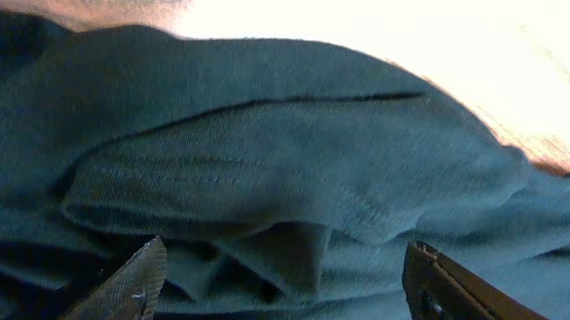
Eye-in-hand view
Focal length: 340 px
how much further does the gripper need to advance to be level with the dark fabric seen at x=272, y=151 The dark fabric seen at x=272, y=151 is 3.5 centimetres ahead.
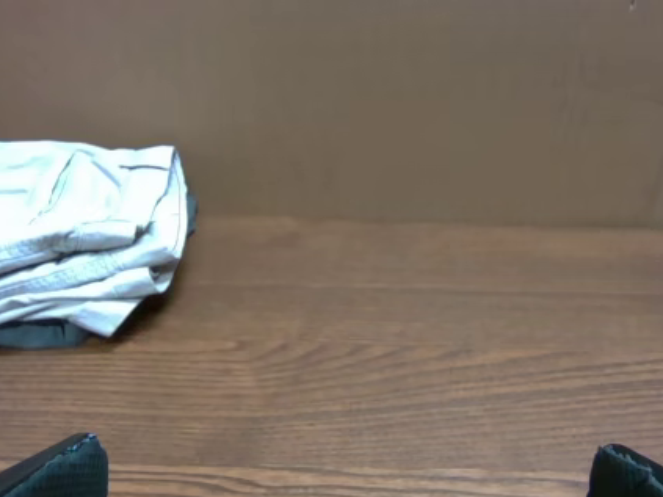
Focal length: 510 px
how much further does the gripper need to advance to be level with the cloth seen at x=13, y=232 The cloth seen at x=13, y=232 is 28.7 centimetres ahead.
